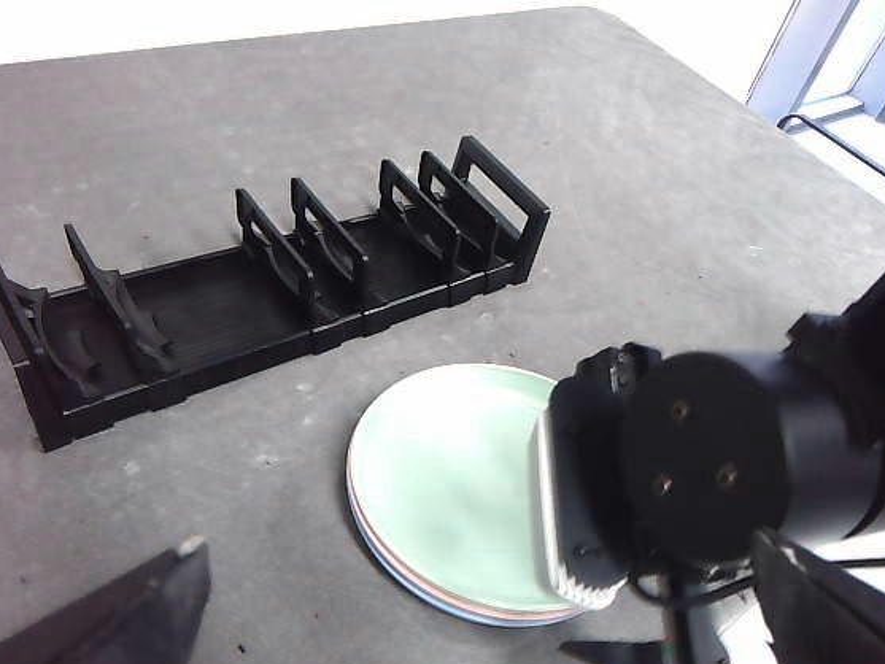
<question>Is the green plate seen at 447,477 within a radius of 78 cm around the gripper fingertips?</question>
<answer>yes</answer>
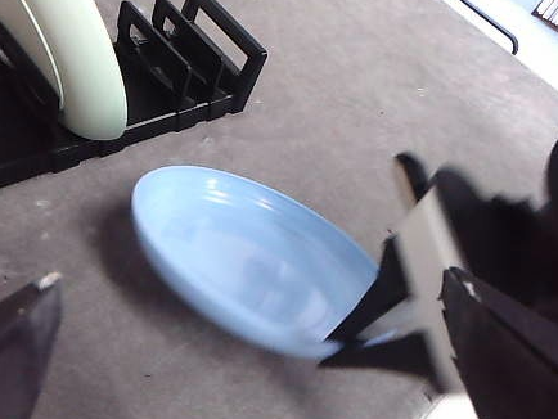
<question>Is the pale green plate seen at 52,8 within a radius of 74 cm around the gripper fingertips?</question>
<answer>yes</answer>
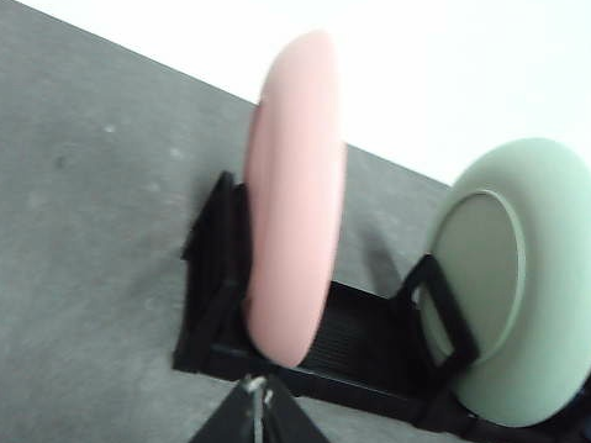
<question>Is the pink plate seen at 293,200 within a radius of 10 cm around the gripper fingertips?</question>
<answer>no</answer>
